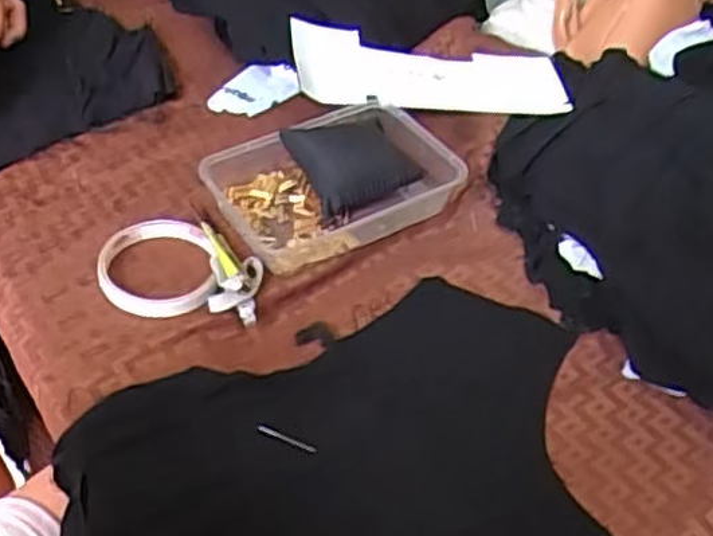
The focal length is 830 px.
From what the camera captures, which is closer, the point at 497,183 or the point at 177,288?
the point at 177,288

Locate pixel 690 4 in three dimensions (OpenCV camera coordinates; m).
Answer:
(0.289, -0.228, 0.742)

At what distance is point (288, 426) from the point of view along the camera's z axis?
0.494m

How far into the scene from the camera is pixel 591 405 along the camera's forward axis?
539 mm

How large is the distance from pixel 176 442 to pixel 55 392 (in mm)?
92

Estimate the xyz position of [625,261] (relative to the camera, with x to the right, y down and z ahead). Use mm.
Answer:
(174, -4, 548)

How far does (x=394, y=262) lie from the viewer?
616 millimetres

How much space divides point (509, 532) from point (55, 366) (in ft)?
0.957

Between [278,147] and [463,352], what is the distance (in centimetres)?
21.5

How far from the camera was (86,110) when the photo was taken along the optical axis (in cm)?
69.9

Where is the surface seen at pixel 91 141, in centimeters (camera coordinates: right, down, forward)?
(-21.4, -10.2, 66.2)

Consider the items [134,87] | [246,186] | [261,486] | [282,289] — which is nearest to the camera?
[261,486]

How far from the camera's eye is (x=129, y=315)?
0.537m

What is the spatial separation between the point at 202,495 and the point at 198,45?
47.8cm

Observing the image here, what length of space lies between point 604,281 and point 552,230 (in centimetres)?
5.5

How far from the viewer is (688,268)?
526 mm

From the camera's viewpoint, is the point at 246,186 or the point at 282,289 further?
the point at 246,186

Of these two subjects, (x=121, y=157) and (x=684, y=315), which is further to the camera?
(x=121, y=157)

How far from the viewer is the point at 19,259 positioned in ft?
1.859

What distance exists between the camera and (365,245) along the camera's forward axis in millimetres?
612

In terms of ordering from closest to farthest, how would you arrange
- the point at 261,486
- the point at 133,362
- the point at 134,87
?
the point at 261,486
the point at 133,362
the point at 134,87

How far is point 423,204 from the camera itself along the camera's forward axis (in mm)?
612

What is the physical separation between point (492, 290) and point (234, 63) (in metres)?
0.323
